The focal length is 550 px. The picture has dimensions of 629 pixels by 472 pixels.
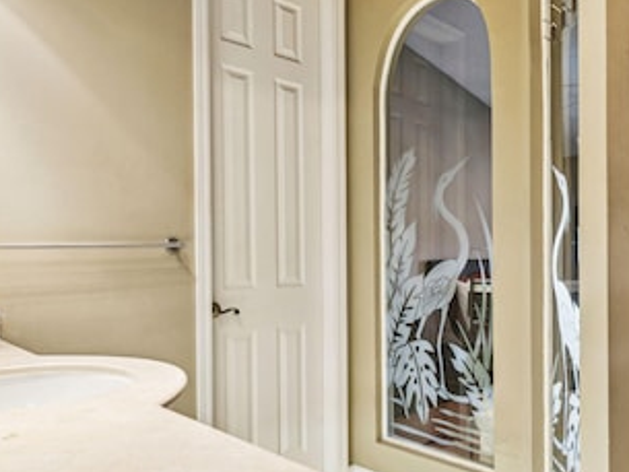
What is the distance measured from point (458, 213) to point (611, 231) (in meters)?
1.12

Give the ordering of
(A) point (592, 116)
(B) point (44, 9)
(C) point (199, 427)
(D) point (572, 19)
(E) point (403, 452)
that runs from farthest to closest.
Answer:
(E) point (403, 452) > (B) point (44, 9) > (D) point (572, 19) > (A) point (592, 116) > (C) point (199, 427)

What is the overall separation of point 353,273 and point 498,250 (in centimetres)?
81

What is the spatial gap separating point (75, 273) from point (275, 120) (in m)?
1.01

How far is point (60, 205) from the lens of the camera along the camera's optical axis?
199cm

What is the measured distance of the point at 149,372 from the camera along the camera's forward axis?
1.43m

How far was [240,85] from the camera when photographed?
245 centimetres

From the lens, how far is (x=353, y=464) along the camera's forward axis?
258 cm

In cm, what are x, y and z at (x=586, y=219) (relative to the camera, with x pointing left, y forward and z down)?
(-68, 125, -4)

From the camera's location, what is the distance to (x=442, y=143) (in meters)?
2.31

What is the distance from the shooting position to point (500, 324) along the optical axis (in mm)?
1990

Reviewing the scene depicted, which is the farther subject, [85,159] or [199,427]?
[85,159]

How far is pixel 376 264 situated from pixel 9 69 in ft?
4.81

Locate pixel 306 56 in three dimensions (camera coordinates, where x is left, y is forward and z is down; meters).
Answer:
(0.00, 2.63, -0.82)

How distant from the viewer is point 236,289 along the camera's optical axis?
2.41 m

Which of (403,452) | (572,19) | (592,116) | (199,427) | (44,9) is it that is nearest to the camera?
(199,427)

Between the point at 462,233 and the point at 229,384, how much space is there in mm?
1155

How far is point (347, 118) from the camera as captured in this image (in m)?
2.68

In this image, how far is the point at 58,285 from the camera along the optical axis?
1980 millimetres

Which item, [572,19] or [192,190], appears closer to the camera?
[572,19]

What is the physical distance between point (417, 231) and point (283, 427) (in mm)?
1059

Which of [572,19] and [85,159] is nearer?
[572,19]

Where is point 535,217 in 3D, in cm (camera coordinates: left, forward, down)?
(-79, 183, -7)
